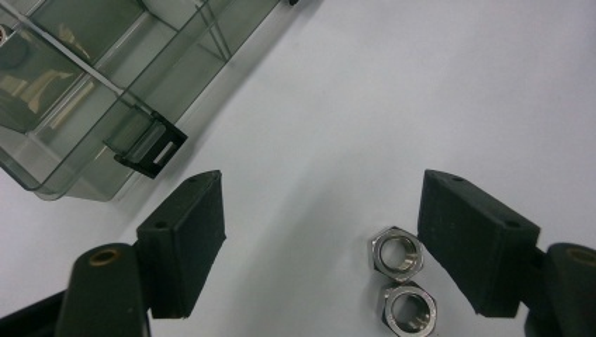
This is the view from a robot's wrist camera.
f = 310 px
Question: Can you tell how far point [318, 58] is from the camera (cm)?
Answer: 16.1 cm

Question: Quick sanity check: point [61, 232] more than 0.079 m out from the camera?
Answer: yes

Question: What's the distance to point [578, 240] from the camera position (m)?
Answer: 0.132 m

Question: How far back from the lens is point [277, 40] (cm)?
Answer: 16.6 cm

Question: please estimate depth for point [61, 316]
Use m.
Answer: 0.048 m

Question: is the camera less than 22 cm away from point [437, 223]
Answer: yes

